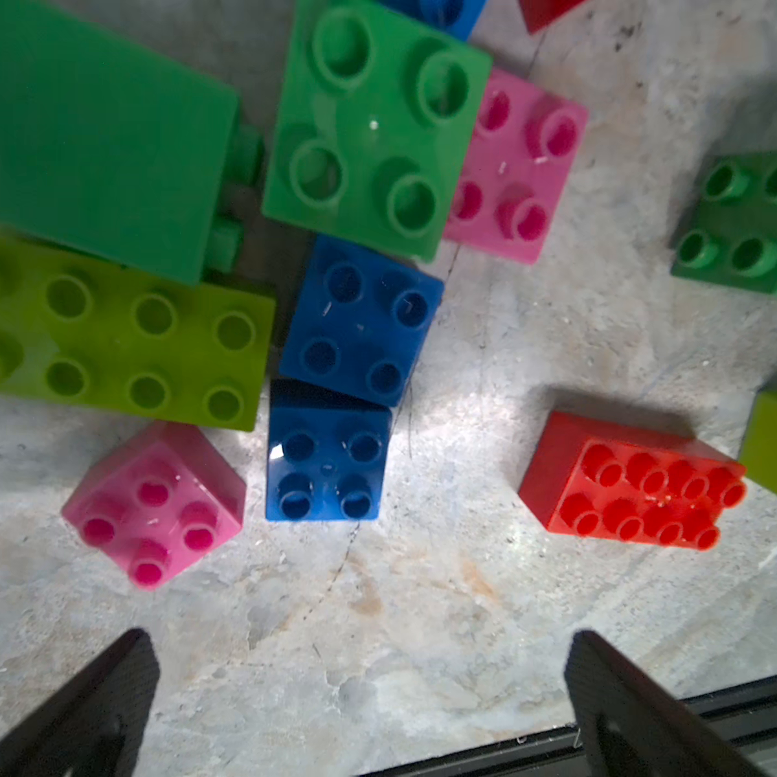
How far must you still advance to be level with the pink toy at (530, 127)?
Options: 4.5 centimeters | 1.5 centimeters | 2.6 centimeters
4.5 centimeters
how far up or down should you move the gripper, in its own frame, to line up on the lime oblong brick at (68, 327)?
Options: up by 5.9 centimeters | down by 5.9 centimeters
up by 5.9 centimeters
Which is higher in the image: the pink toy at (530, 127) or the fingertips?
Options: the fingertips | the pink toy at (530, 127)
the pink toy at (530, 127)
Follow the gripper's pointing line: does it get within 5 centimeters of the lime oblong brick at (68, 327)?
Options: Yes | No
No
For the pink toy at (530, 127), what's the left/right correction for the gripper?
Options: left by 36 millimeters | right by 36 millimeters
right by 36 millimeters
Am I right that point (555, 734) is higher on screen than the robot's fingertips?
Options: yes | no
no
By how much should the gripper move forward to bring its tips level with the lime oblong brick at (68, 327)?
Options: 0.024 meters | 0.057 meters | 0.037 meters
0.024 meters
